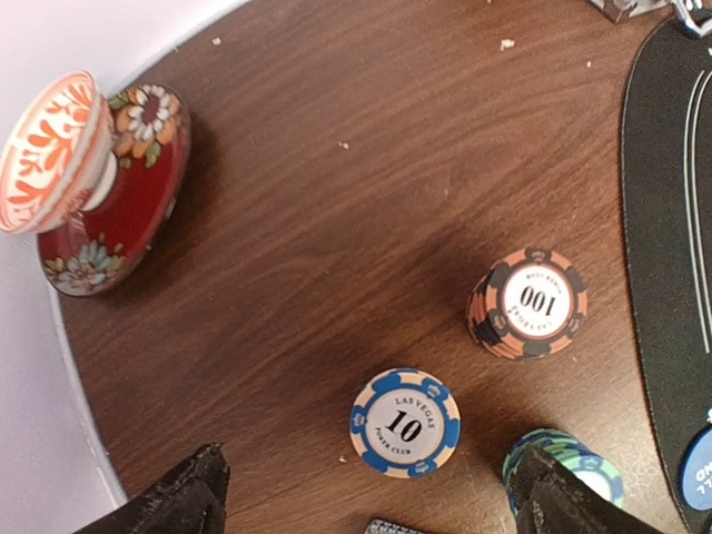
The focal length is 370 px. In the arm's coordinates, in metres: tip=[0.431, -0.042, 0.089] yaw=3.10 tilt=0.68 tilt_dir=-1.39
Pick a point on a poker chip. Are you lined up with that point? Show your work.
Poker chip: at (404, 428)
Where the gripper would land if lowered straight down: (386, 447)
Error right in the image ≈ 0.007 m
Error up in the image ≈ 0.007 m
Image right, in the arm's axes = (cos(yaw), sin(yaw)) = (cos(3.10), sin(3.10)) = (-0.999, 0.042)
Image up, in the arm's axes = (-sin(yaw), cos(yaw)) = (-0.042, -0.999)
Move = error right × image right + error up × image up = 0.007 × (-0.999, 0.042) + 0.007 × (-0.042, -0.999) = (-0.007, -0.007) m
Goal = tip + move = (0.431, -0.042) + (-0.007, -0.007) = (0.424, -0.049) m
Distance to move = √((-0.007)² + (-0.007)²) = 0.010 m
Lined up (within 0.02 m)? 0.010 < 0.02, so yes
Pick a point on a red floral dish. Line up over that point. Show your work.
Red floral dish: at (105, 227)
Where the gripper would land if lowered straight down: (386, 447)
Error right in the image ≈ -0.195 m
Error up in the image ≈ 0.113 m
Image right, in the arm's axes = (cos(yaw), sin(yaw)) = (cos(3.10), sin(3.10)) = (-0.999, 0.042)
Image up, in the arm's axes = (-sin(yaw), cos(yaw)) = (-0.042, -0.999)
Move = error right × image right + error up × image up = -0.195 × (-0.999, 0.042) + 0.113 × (-0.042, -0.999) = (0.190, -0.121) m
Goal = tip + move = (0.431, -0.042) + (0.190, -0.121) = (0.621, -0.163) m
Distance to move = √(0.190² + (-0.121)²) = 0.225 m
Lined up before the move (within 0.02 m)? 0.225 ≥ 0.02, so no
